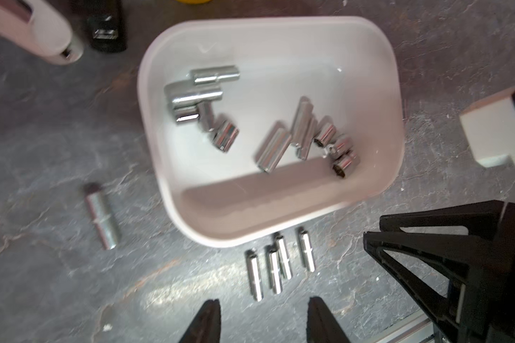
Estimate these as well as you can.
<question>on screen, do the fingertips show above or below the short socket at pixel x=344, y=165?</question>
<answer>below</answer>
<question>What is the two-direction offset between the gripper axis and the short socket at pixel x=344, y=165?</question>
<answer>9.7 cm to the right / 3.2 cm down</answer>
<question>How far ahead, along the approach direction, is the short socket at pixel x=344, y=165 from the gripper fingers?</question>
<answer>19.6 cm</answer>
